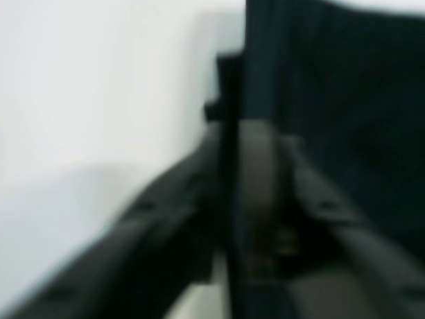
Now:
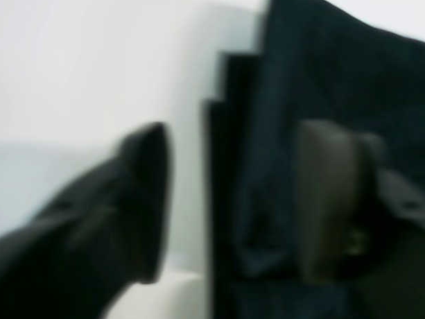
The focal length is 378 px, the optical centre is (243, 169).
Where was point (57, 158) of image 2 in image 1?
[86, 176]
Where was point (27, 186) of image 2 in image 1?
[62, 202]
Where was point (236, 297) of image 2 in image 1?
[246, 297]
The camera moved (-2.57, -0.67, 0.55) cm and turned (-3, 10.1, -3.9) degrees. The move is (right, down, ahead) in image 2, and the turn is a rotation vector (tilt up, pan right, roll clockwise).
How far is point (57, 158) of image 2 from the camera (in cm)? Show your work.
Same point in image 1: (86, 176)
Lens distortion: small
Without the rotation = (86, 176) rotated by (3, -10.1, 3.9) degrees = (1, 142)
Shift in x = 1 - 57 = -56 px
Pixels from centre = 1 - 243 = -242 px
Depth = (focal length · move right - pixels from centre · move ahead) / shift = (378 · (-2.57) - (-242) · 0.55) / (-56) = (-971.46 - (-133.1)) / (-56) = -838.36 / (-56) = 15.0 cm
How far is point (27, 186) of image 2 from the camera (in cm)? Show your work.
Same point in image 1: (62, 202)
Lens distortion: small
Without the rotation = (62, 202) rotated by (3, -10.1, 3.9) degrees = (-29, 168)
Shift in x = -29 - 27 = -56 px
Pixels from centre = -29 - 243 = -272 px
Depth = (focal length · move right - pixels from centre · move ahead) / shift = (378 · (-2.57) - (-272) · 0.55) / (-56) = (-971.46 - (-149.6)) / (-56) = -821.86 / (-56) = 14.7 cm
